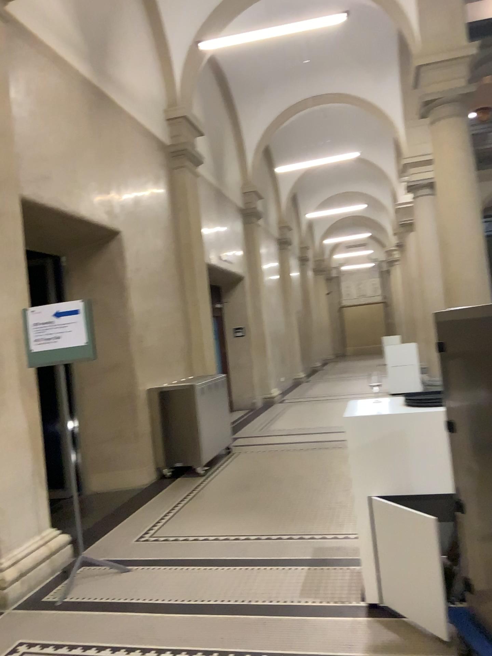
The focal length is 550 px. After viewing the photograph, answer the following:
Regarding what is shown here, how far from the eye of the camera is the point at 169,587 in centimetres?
328

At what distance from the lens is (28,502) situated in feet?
12.1

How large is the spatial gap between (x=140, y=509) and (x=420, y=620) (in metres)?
2.87

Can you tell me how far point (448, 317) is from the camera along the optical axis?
2.13 meters

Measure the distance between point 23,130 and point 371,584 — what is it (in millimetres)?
4065

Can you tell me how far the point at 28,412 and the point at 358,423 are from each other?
2269 millimetres

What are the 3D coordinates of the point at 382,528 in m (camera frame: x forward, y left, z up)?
(2.72, -0.67, -1.00)

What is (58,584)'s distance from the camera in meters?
3.42

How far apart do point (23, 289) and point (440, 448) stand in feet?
9.58

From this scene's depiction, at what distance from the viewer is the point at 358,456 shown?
280cm

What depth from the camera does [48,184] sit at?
4.50m

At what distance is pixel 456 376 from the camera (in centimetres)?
213

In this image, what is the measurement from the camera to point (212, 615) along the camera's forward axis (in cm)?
290

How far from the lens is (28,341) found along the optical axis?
3.73 meters

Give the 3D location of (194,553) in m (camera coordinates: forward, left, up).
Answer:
(3.73, 0.36, -1.55)

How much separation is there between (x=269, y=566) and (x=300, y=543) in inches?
15.2

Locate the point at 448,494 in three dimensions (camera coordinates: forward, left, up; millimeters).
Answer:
(2664, -982, -821)
